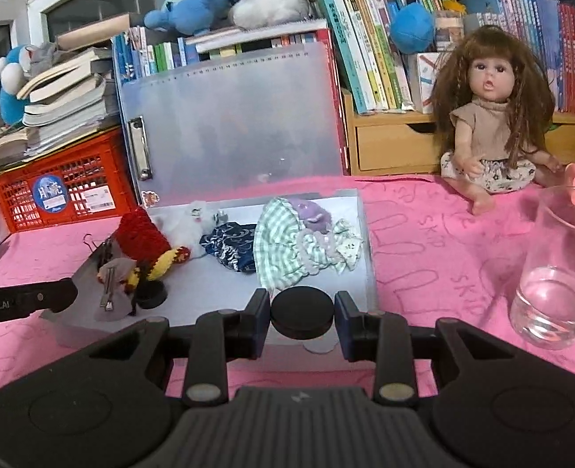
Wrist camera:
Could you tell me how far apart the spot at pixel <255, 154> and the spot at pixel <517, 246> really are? That's roughly 0.375 meters.
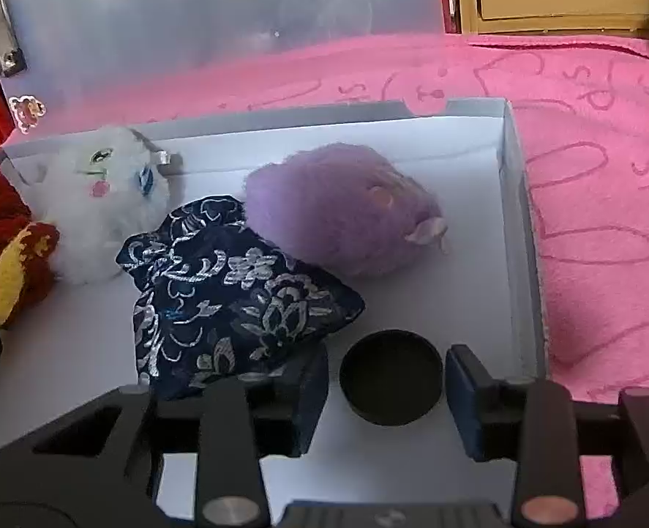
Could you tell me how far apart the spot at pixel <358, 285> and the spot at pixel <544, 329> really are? That's roughly 0.079 meters.
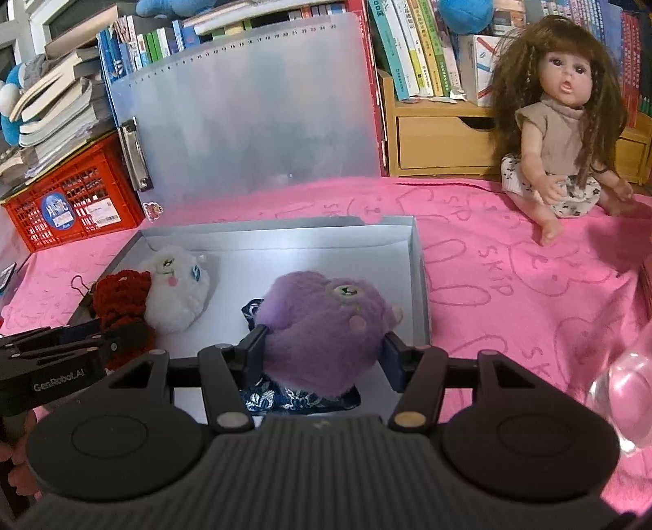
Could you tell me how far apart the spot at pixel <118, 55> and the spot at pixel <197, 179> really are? That's roughly 0.214 meters.
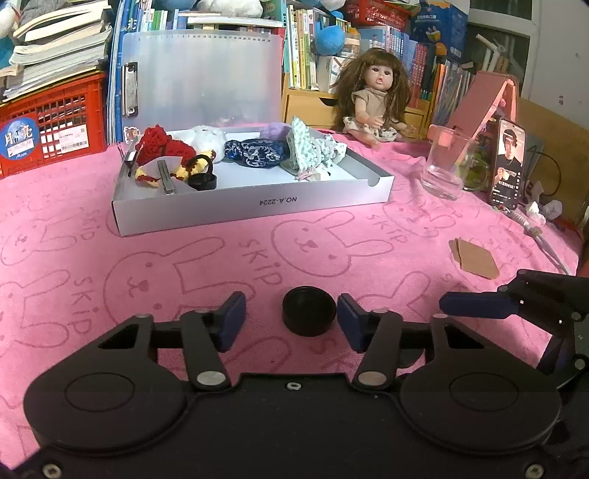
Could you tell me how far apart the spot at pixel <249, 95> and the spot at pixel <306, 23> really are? That's roughly 0.262 meters.
